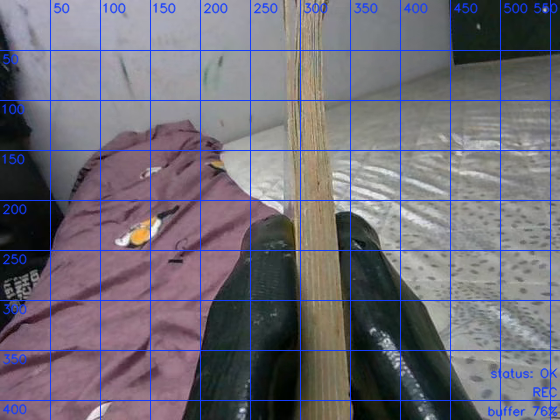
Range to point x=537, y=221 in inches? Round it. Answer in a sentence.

The distance between the lens and point x=537, y=221 is 16 in.

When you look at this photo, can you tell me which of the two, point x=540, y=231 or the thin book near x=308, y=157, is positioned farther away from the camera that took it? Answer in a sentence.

Between the thin book near x=308, y=157 and point x=540, y=231, the one that lies farther from the camera is point x=540, y=231.

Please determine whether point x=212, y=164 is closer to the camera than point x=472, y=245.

no

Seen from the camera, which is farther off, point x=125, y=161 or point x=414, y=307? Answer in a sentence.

As for point x=125, y=161 and point x=414, y=307, the farther away is point x=125, y=161.

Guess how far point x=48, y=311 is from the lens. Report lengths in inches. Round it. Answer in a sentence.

Point x=48, y=311 is at a depth of 20 in.

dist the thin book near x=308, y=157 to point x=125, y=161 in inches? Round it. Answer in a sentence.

The real-world distance between the thin book near x=308, y=157 and point x=125, y=161 is approximately 46 in.

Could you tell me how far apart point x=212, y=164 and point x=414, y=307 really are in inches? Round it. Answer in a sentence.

A string stretched from point x=212, y=164 to point x=414, y=307 would measure 36 in.

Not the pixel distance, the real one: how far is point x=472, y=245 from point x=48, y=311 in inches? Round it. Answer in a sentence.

The straight-line distance between point x=472, y=245 and point x=48, y=311 is 22 in.

